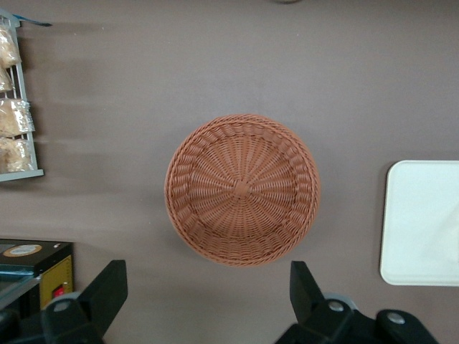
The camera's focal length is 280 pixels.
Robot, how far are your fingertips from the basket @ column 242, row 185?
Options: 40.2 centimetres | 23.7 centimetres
40.2 centimetres
